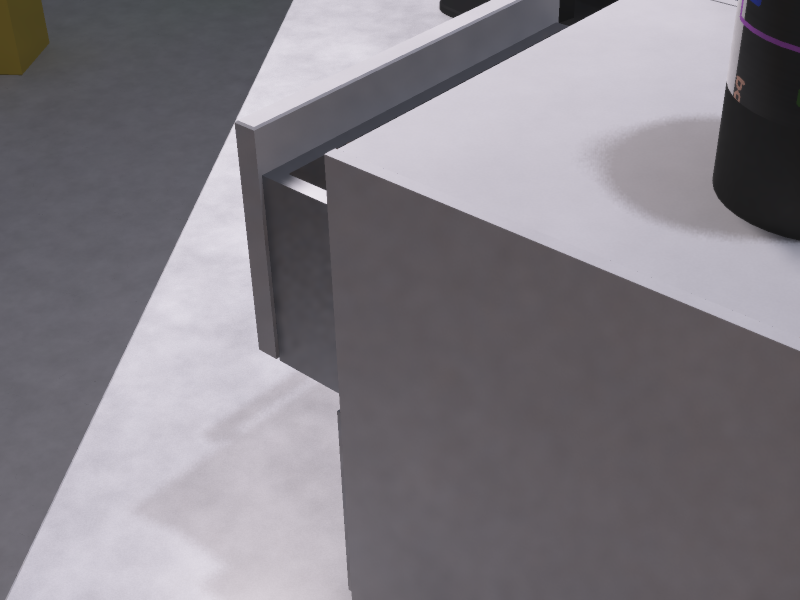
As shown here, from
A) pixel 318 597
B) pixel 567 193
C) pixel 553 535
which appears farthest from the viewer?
pixel 318 597

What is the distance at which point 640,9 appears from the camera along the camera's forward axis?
585 millimetres

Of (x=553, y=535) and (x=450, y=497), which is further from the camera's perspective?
(x=450, y=497)

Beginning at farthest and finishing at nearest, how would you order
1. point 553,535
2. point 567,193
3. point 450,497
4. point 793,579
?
point 450,497, point 553,535, point 567,193, point 793,579

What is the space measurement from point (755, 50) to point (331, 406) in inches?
16.90

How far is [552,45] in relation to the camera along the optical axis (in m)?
0.552

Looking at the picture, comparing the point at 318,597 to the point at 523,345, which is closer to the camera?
the point at 523,345

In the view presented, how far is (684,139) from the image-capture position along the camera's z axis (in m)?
0.474

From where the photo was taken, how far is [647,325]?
0.397 m

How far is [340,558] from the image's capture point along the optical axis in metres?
0.659

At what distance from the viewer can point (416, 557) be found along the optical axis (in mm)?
555

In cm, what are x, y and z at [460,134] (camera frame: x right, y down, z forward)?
(2.4, -6.6, 48.2)

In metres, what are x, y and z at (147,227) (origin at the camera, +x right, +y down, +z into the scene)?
(-0.536, -0.154, 2.579)

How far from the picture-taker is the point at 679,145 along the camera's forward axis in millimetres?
470

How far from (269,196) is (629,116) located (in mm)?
156

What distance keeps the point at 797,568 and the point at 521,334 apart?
122 millimetres

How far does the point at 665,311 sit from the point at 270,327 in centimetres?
23.1

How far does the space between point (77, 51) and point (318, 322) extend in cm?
302.4

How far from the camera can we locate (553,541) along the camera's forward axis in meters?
0.482

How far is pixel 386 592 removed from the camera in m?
0.587

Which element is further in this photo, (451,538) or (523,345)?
(451,538)

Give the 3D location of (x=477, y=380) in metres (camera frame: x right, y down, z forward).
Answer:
(0.030, 0.031, 0.469)

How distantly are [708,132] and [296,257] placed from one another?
7.15 inches
